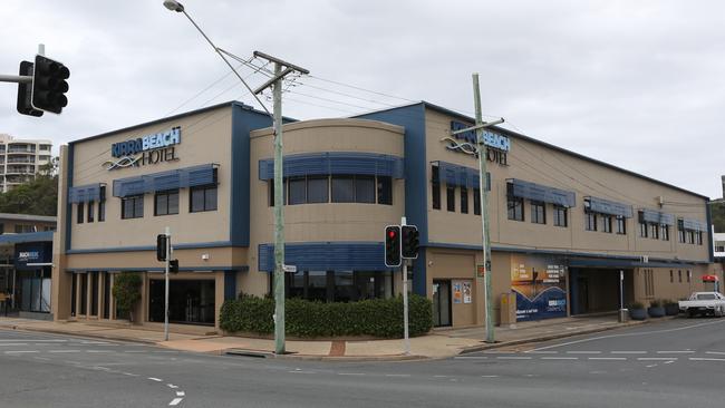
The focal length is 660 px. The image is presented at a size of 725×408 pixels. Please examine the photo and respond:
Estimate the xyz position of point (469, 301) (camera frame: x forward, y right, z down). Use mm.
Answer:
(28969, 4696, 4302)

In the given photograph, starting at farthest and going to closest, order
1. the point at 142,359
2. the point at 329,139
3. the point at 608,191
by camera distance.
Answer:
the point at 608,191 → the point at 329,139 → the point at 142,359

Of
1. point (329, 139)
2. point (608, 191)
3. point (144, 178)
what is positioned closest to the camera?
point (329, 139)

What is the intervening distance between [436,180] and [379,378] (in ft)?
44.6

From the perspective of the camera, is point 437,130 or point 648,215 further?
point 648,215

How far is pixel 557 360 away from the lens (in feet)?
60.4

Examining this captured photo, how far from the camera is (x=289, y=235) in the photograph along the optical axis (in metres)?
25.6

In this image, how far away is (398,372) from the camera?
15977 millimetres

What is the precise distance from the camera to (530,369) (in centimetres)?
1633

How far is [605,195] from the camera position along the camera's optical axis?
4119 cm

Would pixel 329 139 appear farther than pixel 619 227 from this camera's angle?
No

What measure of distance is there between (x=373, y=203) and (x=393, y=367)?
9.29m

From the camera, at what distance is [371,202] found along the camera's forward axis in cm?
2580

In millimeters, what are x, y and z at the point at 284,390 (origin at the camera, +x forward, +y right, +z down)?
(12266, -1447, 3487)

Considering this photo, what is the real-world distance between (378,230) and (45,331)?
53.9ft

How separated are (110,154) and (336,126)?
13.7 meters

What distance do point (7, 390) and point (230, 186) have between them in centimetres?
1555

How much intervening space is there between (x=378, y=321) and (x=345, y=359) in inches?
185

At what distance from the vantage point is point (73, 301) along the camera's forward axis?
34938 mm

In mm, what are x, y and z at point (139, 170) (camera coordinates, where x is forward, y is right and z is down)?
(31281, -10592, -1619)

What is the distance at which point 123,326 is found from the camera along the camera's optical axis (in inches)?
1212

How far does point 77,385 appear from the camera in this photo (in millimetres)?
12891

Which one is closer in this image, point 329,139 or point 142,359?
point 142,359
